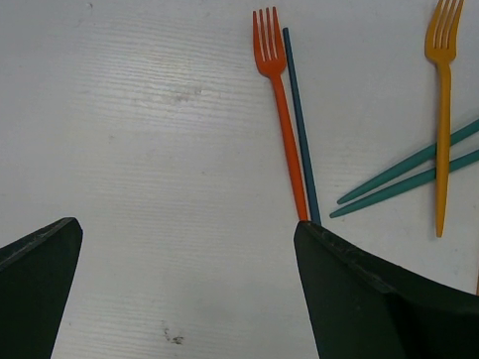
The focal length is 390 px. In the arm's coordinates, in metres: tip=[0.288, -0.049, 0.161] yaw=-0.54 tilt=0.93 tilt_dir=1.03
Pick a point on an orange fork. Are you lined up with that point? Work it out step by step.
Orange fork: pixel (270, 56)
Going straight down, the gripper lands at: (194, 215)
Error right in the picture ≈ 0.057 m
Error up in the picture ≈ 0.121 m
Picture right, in the arm's axes = (cos(yaw), sin(yaw)) = (cos(-0.54), sin(-0.54)) = (0.858, -0.514)
Picture up, in the arm's axes = (-sin(yaw), cos(yaw)) = (0.514, 0.858)
Move = error right * picture right + error up * picture up = 0.057 * (0.858, -0.514) + 0.121 * (0.514, 0.858) = (0.111, 0.075) m
Goal = tip + move = (0.288, -0.049) + (0.111, 0.075) = (0.399, 0.026) m
Distance to move = sqrt(0.111^2 + 0.075^2) = 0.134 m
Lined up (within 0.02 m)? 0.134 >= 0.02, so no
